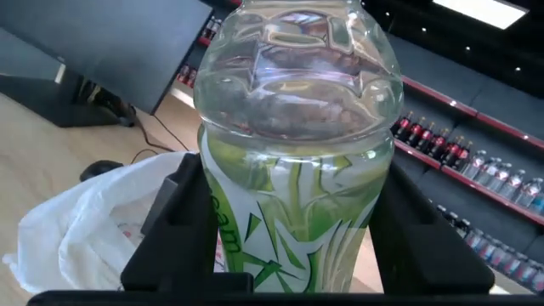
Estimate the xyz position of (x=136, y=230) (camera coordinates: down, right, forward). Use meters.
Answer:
(0.111, -0.191, 0.393)

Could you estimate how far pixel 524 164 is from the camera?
1.687 meters

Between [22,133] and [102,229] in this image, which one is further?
[22,133]

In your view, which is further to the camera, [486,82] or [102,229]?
[486,82]

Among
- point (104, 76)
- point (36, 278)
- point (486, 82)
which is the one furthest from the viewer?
point (486, 82)

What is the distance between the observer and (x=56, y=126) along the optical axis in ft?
1.885

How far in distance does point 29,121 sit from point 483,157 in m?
2.126

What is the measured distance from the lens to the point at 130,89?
1.988 ft

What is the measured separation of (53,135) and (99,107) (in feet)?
0.789

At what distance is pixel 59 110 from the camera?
62.5 cm

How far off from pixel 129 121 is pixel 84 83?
13.9 cm

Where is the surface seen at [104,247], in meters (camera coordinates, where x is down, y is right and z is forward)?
(0.116, -0.204, 0.337)

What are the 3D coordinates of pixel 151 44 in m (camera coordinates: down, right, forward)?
(-0.237, -0.263, 0.609)

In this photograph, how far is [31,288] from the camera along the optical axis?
245 mm

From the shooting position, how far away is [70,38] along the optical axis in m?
0.636

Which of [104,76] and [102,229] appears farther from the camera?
[104,76]

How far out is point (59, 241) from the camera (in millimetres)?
283

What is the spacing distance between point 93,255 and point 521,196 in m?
2.068

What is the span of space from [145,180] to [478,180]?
6.321 ft

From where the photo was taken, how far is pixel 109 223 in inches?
14.18

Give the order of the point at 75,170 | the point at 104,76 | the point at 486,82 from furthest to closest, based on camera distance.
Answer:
the point at 486,82
the point at 104,76
the point at 75,170

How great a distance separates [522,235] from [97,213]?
2.210 m

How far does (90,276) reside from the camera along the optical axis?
0.952 ft
